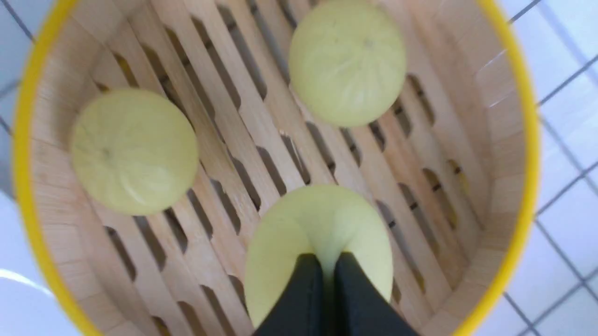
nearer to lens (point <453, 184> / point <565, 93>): point <453, 184>
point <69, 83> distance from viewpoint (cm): 19.7
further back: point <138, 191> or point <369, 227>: point <138, 191>
